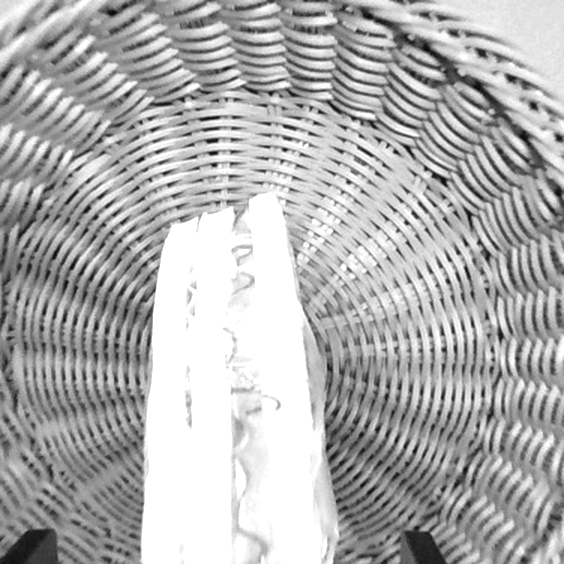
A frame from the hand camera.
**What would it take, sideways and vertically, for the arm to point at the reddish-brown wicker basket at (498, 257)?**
10.2 cm right; 7.9 cm up

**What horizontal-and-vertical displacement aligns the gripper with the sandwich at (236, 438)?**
0.0 cm right; 2.6 cm up

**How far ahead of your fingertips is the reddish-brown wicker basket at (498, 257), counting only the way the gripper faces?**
roughly 8.3 cm

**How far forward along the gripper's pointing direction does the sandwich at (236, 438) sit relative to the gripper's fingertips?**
roughly 1.2 cm

